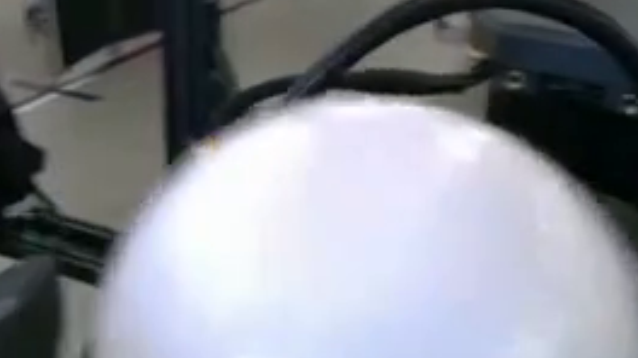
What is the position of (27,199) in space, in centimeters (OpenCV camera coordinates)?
(-30.5, 2.1, 78.9)

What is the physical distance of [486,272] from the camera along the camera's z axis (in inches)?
3.07

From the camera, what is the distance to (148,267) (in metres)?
0.085

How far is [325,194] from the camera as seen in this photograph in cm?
8.3

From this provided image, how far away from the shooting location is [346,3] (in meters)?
4.111

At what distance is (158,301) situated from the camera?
0.270ft

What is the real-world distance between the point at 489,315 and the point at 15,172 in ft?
2.494

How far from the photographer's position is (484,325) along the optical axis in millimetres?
75

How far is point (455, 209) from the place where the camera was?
0.267 feet

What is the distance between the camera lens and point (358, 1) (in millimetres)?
4148

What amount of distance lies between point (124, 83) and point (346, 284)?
3272 millimetres

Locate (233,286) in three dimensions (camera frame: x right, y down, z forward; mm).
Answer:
(-9, 11, 79)

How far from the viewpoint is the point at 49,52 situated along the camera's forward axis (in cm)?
338.9

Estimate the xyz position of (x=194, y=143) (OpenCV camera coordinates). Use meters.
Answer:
(-0.103, -0.029, 0.630)

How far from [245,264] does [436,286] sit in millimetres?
19
